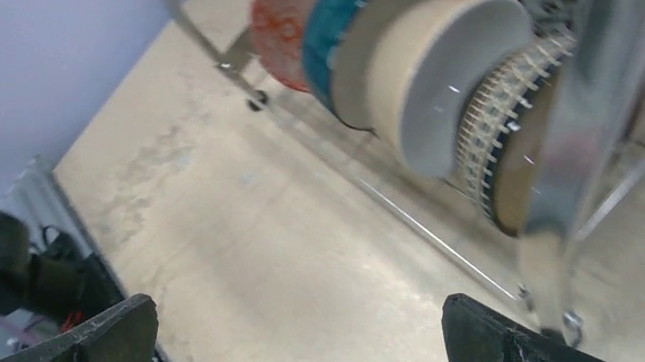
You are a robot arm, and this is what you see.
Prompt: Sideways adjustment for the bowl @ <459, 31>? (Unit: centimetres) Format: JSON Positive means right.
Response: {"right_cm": 8.6}

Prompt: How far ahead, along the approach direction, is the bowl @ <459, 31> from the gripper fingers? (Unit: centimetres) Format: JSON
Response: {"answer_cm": 17.7}

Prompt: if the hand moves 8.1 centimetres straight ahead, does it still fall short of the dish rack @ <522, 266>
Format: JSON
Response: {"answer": false}

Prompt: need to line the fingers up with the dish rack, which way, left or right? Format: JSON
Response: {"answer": "right"}

